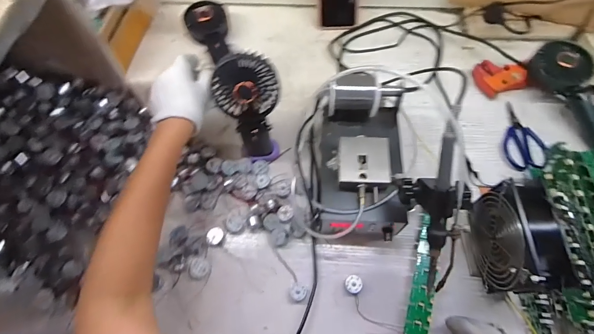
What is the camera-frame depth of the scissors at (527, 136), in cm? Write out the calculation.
Edges: (507, 102), (541, 168)
Real size across the view ≈ 12.2 cm
Apparent size = √((541 − 507)² + (168 − 102)²) = 74 px
Focal length ≈ 320 px
Distance = focal length × real size ÷ apparent size = 320 × 12.2 ÷ 74 = 52.8 cm
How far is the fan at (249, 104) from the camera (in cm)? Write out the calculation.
Edges: (249, 52), (247, 156)
Real size across the view ≈ 14.8 cm
Apparent size = √((249 − 247)² + (156 − 52)²) = 104 px
Distance = focal length × real size ÷ apparent size = 320 × 14.8 ÷ 104 = 45.5 cm
